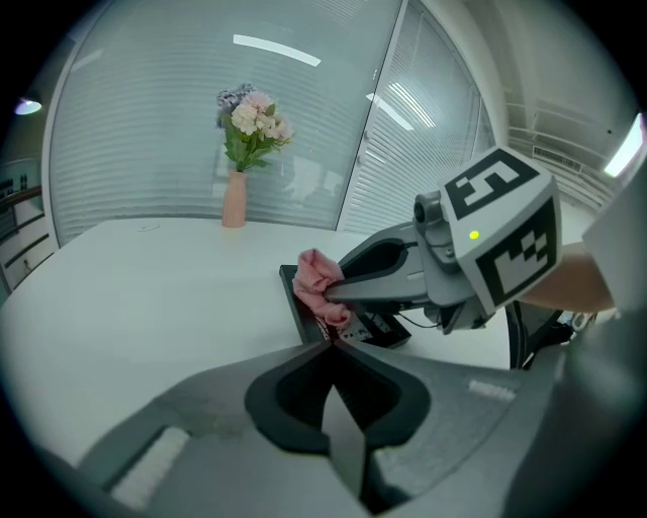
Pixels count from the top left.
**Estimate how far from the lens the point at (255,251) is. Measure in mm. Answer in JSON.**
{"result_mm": 252}

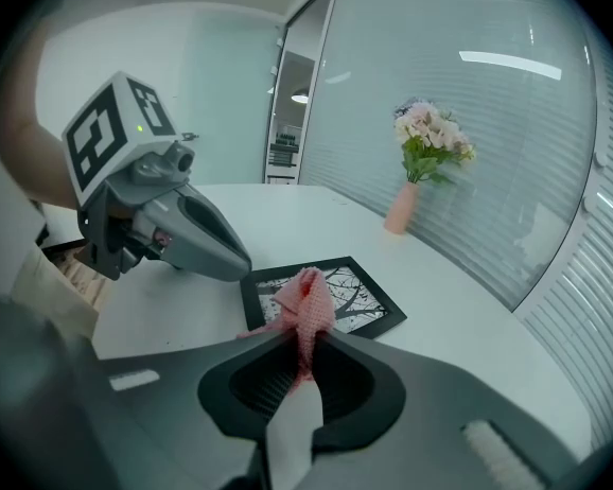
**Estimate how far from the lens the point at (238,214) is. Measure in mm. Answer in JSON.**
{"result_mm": 308}

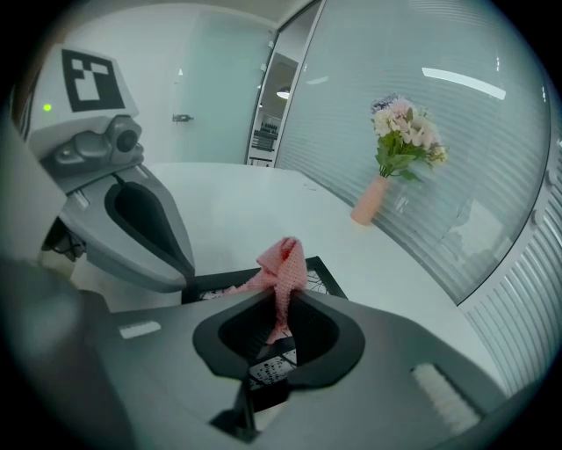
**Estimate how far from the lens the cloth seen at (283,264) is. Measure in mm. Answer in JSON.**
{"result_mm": 107}

